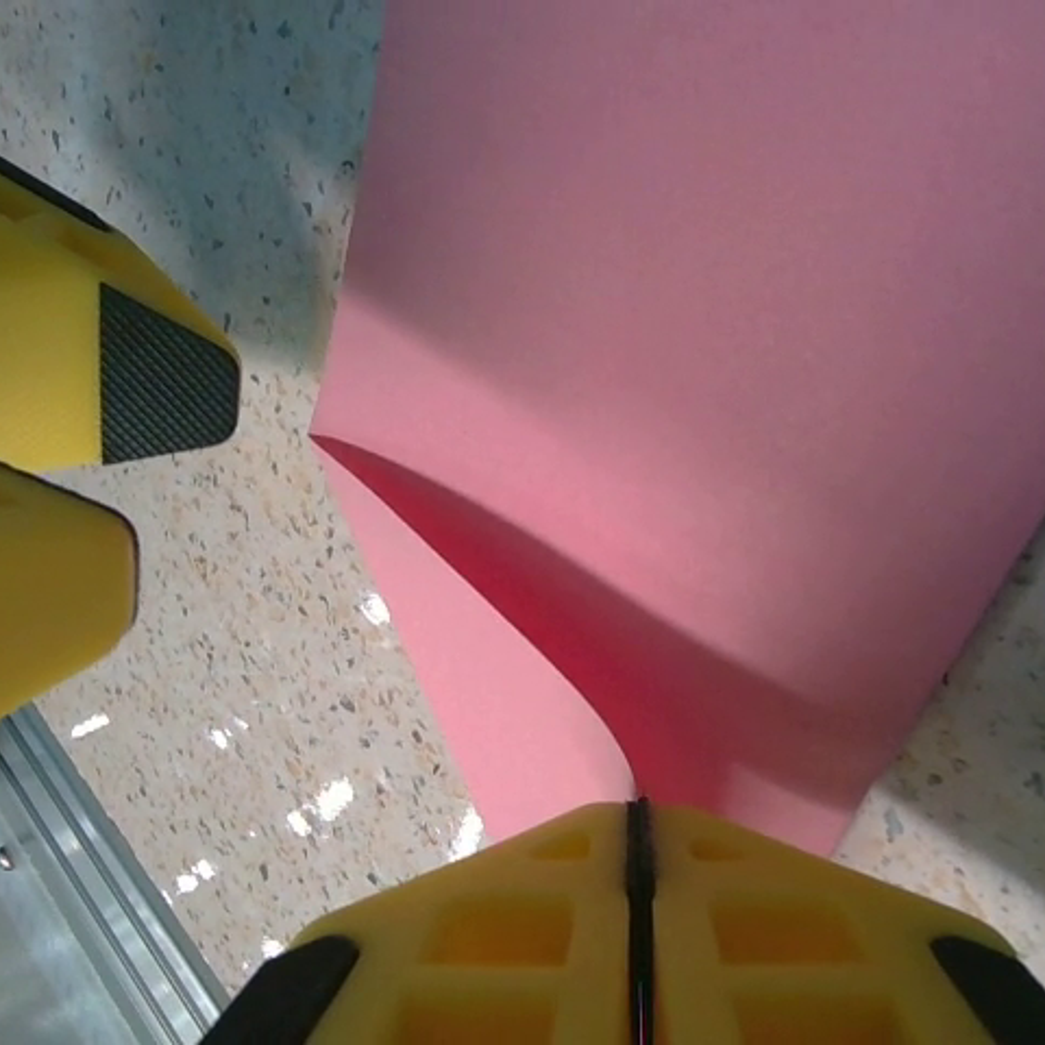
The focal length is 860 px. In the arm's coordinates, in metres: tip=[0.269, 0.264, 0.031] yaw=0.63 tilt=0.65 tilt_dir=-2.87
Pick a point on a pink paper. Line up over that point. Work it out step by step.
Pink paper: pixel (747, 305)
Where the gripper would land: (739, 764)
Offset right in the picture ≈ 0.001 m
Offset up in the picture ≈ 0.057 m
Picture right, in the arm's axes = (cos(yaw), sin(yaw)) = (cos(0.63), sin(0.63)) = (0.808, 0.589)
Picture up, in the arm's axes = (-sin(yaw), cos(yaw)) = (-0.589, 0.808)
Move = offset right · picture right + offset up · picture up = 0.001 · (0.808, 0.589) + 0.057 · (-0.589, 0.808) = (-0.033, 0.047) m
New position = tip + move = (0.269, 0.264) + (-0.033, 0.047) = (0.236, 0.311) m
Length of the move = √((-0.033)² + 0.047²) = 0.057 m
Lined up before the move (within 0.02 m)? 0.057 ≥ 0.02, so no
